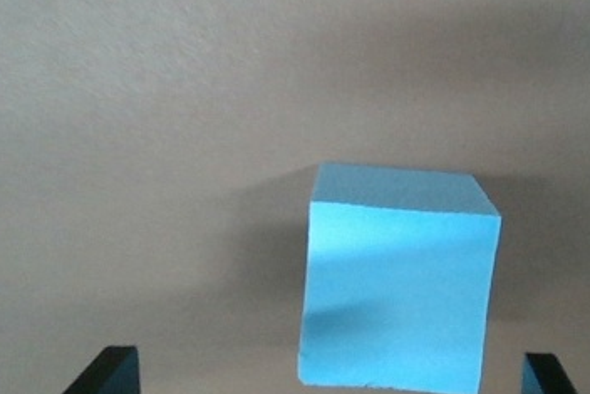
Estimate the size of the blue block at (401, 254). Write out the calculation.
Real size ~ 7.7 cm
Edges: (391, 390), (408, 169)
Size in the image = sqrt((408 - 391)**2 + (390 - 169)**2) = 222 px
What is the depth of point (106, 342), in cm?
26.1
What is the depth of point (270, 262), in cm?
25.7
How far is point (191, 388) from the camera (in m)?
0.265
